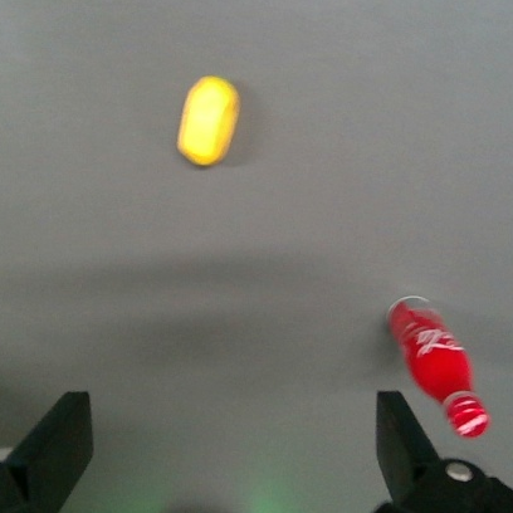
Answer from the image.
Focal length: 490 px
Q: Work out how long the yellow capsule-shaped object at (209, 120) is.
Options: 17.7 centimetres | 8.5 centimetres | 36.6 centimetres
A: 8.5 centimetres
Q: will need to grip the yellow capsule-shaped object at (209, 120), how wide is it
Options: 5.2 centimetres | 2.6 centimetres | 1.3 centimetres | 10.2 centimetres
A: 5.2 centimetres
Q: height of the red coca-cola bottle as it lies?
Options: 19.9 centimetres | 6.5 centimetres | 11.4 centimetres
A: 19.9 centimetres
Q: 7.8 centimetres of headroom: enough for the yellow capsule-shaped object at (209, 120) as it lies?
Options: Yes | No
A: Yes
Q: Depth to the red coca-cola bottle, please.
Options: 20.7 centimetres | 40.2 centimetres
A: 40.2 centimetres
